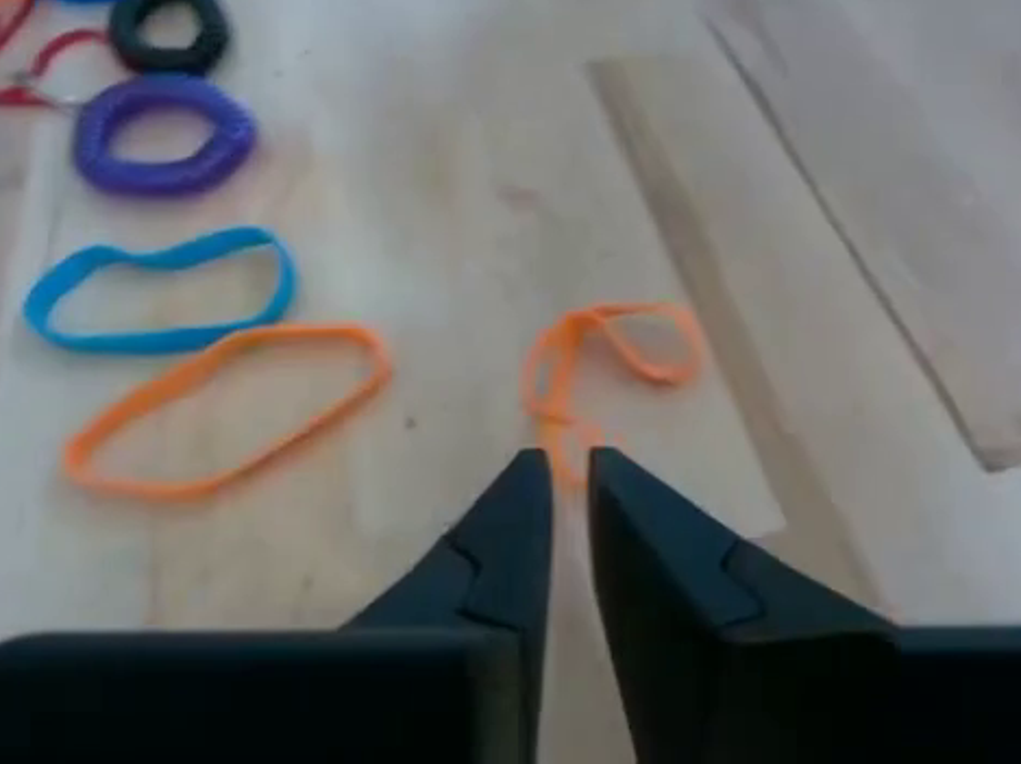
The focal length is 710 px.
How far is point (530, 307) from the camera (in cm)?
18.0
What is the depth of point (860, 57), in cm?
21.7
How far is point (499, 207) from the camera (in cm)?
19.8
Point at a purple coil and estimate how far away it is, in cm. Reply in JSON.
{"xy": [192, 175], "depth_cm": 20.5}
